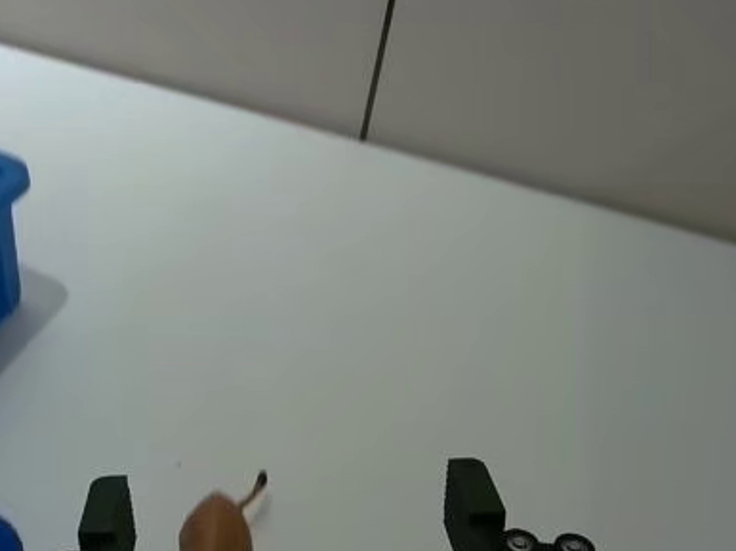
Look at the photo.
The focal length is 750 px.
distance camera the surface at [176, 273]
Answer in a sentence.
Its depth is about 38.0 centimetres.
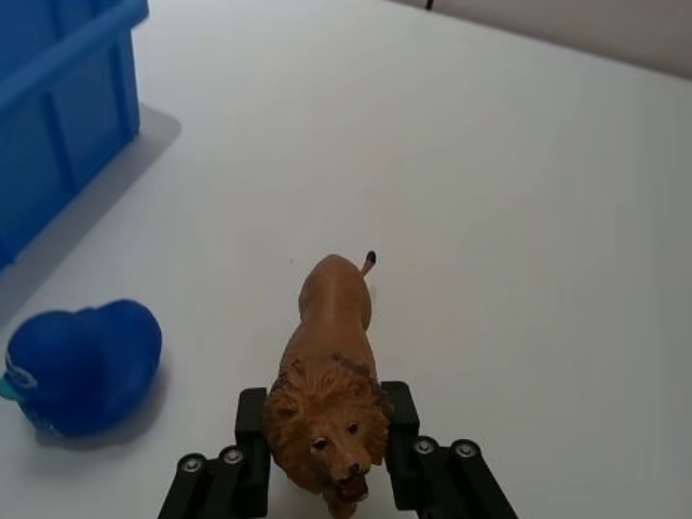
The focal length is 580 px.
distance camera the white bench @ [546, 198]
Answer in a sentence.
Its depth is about 31.5 centimetres.
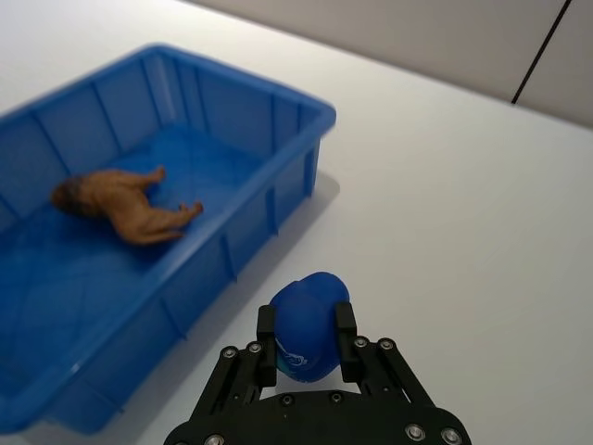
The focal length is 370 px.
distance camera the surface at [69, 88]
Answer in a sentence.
Its depth is about 25.6 centimetres.
